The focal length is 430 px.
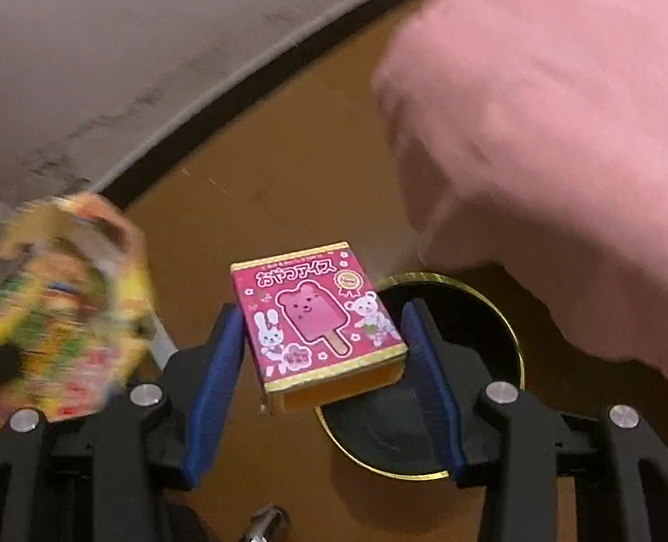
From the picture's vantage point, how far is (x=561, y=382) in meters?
0.635

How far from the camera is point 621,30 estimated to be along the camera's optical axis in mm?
396

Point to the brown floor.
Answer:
(252, 201)

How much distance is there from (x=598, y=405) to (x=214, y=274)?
2.528 ft

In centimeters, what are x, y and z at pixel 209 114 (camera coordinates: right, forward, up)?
(-30.1, 94.2, 37.2)

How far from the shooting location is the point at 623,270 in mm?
313

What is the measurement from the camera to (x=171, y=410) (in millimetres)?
79

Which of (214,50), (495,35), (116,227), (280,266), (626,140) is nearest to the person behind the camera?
(280,266)

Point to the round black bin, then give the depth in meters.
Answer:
(391, 425), 0.625 meters

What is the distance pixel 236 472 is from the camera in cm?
67.7

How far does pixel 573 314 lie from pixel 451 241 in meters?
0.169

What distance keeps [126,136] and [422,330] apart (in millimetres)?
924

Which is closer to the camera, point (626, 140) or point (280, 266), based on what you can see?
point (280, 266)

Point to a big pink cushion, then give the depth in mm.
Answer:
(631, 173), 308 mm

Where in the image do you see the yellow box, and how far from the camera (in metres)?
(45, 332), 0.157 metres

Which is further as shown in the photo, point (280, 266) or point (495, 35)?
point (495, 35)

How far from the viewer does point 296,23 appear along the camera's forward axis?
932 mm

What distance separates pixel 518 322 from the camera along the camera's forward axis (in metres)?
0.692

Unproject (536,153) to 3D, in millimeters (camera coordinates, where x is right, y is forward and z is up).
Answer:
(188, 349, 103)

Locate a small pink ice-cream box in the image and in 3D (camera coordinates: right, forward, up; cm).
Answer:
(318, 322), at (-0.4, 11.9, -1.5)

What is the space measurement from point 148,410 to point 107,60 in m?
0.853

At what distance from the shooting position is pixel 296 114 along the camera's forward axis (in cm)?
98.6
